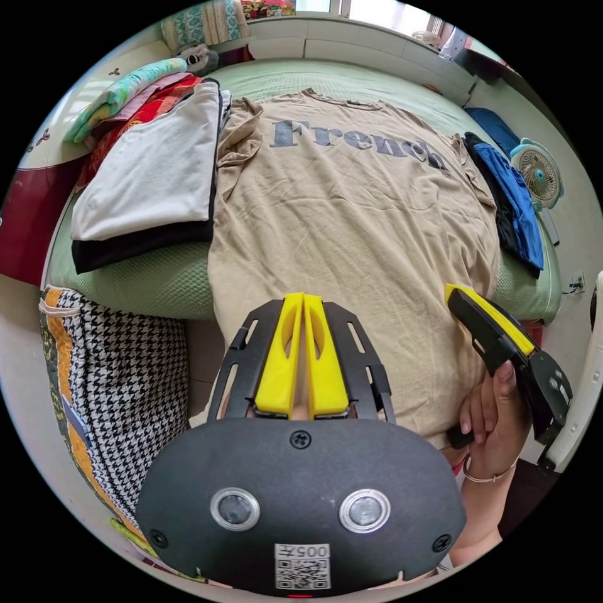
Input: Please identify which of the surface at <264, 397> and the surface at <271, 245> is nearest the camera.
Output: The surface at <264, 397>
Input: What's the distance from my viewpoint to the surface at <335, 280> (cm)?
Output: 20.9 cm
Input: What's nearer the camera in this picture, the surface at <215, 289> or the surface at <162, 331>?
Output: The surface at <215, 289>
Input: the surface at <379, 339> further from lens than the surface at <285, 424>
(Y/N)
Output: Y
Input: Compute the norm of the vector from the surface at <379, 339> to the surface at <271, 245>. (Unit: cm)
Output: 17.6 cm
